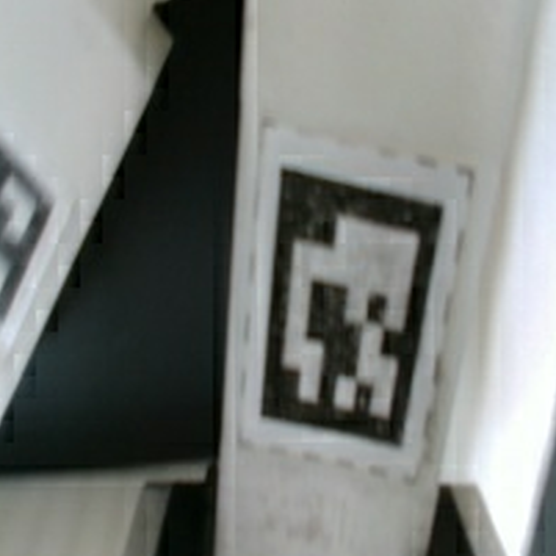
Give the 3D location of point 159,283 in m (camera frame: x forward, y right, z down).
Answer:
(0.113, -0.031, 0.001)

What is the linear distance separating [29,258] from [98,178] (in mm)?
16

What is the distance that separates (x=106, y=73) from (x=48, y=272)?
0.02 meters

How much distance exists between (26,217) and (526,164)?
0.11 m

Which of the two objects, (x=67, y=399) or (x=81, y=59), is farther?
(x=67, y=399)

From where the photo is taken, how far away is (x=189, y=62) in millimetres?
100

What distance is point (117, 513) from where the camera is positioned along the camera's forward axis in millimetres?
119

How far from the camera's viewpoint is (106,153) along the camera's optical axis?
0.247 feet

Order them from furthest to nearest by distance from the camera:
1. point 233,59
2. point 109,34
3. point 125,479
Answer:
point 125,479
point 233,59
point 109,34

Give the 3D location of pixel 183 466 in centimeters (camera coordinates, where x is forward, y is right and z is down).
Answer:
(12.7, -2.7, 3.1)

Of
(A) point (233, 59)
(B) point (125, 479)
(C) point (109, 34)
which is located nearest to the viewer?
(C) point (109, 34)

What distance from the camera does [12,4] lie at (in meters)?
0.07

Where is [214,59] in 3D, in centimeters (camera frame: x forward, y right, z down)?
(10.0, -1.4, -2.8)

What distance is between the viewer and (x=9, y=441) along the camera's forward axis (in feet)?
0.39

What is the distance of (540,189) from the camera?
0.11 meters

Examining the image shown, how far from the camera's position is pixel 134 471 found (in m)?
0.13

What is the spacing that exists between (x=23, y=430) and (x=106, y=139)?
0.07 meters

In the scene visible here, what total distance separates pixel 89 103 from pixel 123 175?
0.03m

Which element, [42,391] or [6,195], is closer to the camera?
[6,195]

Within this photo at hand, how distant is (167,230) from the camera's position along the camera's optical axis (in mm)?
109

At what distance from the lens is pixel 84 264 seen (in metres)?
0.11

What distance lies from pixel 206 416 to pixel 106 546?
31 millimetres
